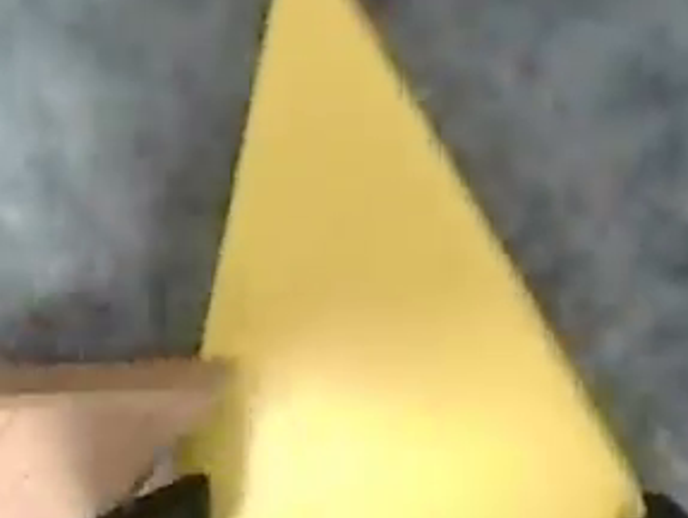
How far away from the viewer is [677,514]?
0.11 meters

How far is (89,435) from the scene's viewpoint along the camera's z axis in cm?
10.9

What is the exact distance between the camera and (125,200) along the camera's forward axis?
105 mm

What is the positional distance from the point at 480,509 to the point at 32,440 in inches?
1.84

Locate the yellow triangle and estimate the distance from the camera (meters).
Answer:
(391, 380), 0.105 meters

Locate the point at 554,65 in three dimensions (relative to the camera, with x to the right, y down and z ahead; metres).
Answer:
(0.019, -0.017, 0.100)

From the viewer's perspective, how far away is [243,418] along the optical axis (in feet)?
0.35

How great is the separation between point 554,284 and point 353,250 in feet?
0.07

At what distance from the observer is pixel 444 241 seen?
10.1 cm

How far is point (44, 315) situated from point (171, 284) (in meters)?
0.01

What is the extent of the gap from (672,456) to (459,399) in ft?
0.09

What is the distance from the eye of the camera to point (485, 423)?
10.7 cm

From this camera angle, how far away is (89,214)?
0.347 ft

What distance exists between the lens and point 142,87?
0.330 feet

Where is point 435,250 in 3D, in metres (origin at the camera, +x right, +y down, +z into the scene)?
(0.008, -0.001, 0.101)
